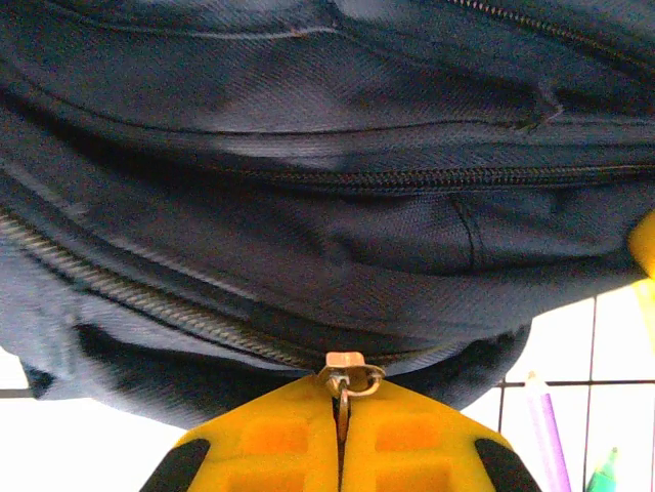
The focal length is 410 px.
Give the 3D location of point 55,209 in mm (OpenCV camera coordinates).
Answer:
(-51, -7, 76)

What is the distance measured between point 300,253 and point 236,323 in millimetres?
19

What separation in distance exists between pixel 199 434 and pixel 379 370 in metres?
0.04

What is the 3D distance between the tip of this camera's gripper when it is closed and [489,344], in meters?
0.05

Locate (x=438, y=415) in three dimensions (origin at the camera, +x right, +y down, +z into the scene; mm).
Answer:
(20, 29, 71)

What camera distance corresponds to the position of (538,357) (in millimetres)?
293

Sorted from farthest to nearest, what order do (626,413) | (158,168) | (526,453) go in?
(626,413) → (526,453) → (158,168)

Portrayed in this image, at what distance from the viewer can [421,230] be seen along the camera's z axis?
89 millimetres

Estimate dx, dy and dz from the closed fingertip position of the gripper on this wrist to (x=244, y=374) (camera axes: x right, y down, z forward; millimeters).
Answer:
(-21, -3, 5)

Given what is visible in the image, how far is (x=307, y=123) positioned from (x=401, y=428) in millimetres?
59

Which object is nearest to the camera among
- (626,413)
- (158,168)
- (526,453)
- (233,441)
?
(233,441)

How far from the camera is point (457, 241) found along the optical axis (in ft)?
0.29

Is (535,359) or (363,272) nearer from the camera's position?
(363,272)

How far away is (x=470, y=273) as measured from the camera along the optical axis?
9.0 cm

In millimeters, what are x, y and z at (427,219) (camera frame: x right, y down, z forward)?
(22, -6, 90)

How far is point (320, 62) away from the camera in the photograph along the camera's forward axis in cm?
8.0

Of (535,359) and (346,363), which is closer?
(346,363)

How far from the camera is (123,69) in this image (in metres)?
0.08

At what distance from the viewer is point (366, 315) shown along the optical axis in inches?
3.32

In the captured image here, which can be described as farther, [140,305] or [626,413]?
[626,413]

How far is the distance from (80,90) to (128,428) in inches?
5.90

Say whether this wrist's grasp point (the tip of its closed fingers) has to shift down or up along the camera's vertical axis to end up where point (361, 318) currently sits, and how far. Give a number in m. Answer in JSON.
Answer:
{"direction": "up", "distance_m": 0.020}

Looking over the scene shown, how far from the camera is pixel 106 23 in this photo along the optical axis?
8.0 cm

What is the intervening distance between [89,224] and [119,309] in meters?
0.02

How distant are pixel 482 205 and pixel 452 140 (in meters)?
0.02

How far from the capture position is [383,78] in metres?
0.08

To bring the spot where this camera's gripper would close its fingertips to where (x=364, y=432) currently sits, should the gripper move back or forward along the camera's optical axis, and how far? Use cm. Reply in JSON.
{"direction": "back", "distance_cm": 2.7}
